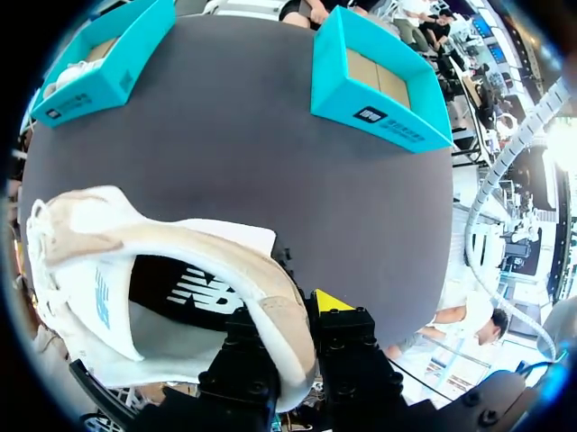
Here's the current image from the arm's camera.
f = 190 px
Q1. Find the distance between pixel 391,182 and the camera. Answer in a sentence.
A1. From the lens, pixel 391,182 is about 44.4 cm away.

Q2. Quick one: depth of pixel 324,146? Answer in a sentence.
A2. The range from the camera to pixel 324,146 is 36.8 cm.

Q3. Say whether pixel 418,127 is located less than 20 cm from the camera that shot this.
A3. No

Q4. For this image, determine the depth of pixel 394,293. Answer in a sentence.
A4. Looking through the camera, pixel 394,293 is about 48.0 cm away.

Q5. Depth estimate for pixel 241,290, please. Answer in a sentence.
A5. From where the picture was taken, pixel 241,290 is about 6.9 cm away.

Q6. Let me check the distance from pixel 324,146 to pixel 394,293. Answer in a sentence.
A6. The distance separating pixel 324,146 and pixel 394,293 is roughly 44.5 cm.

